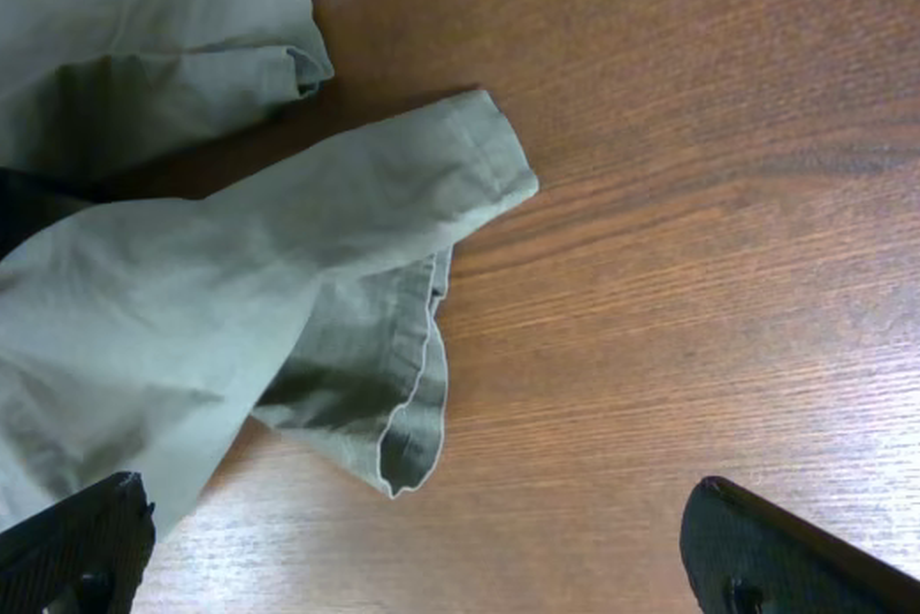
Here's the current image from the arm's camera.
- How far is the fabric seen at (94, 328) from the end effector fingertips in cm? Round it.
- Approximately 20 centimeters.
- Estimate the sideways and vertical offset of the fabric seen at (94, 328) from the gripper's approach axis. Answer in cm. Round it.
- Left by 14 centimeters, then down by 4 centimeters.
